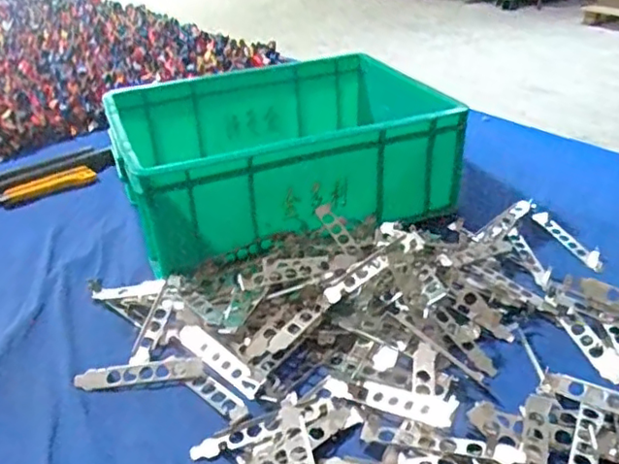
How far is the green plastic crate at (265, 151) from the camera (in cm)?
81.6
